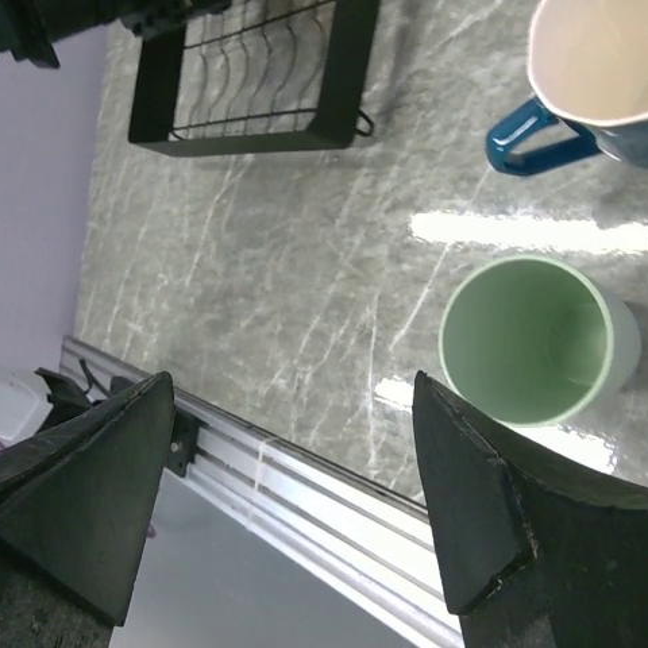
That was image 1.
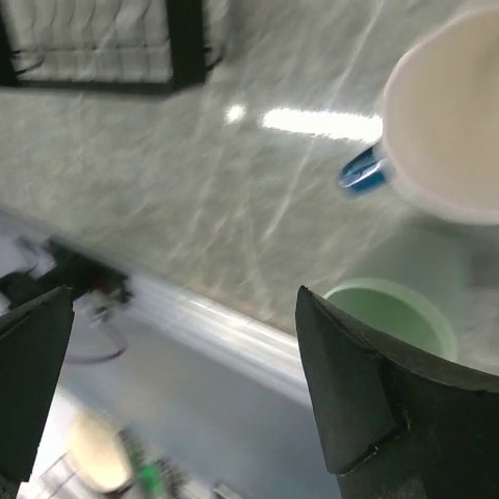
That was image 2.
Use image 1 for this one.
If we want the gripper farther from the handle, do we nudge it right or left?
Left.
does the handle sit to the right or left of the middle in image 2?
Right.
